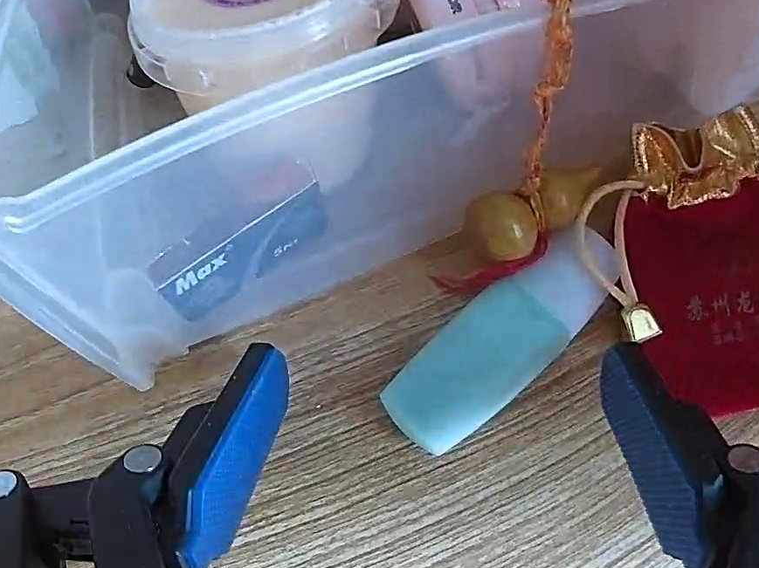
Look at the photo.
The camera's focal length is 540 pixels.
- In a selfie-style mirrored version of this photo, is the storage bin located at x=141, y=229 on the right side?
- yes
- Suppose the arm on whichever side of the frame is closer handles the bottle located at x=511, y=332. Is that the left-side arm?
- no
- Which half of the frame is the worse place to drop a tool that must not touch the part of the storage bin located at x=141, y=229, right or left?
- left
- Hit the bottle located at x=511, y=332 sideways toward the farthest side edge of the frame. Which way is that, right or left?
- left
